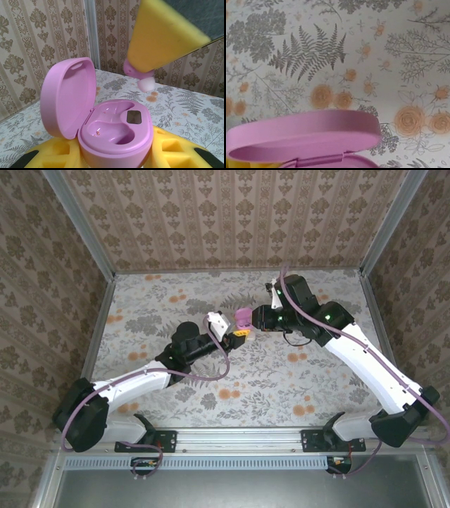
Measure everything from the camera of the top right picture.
[request] Which of the surface at 327,2 and the surface at 239,20 is at the greater distance from the camera? Tell me briefly.
[reply] The surface at 239,20, by depth.
[request] Using depth, how far is the surface at 327,2 from the surface at 344,20? Tell me briefly.
[reply] ~5.4 centimeters
[request] Between the surface at 248,0 and the surface at 291,129, what's closest to the camera? Tell me briefly.
[reply] Should be the surface at 291,129.
[request] Can you tell me which is farther away, the surface at 305,120 or the surface at 344,20? Tell me briefly.
[reply] It would be the surface at 344,20.
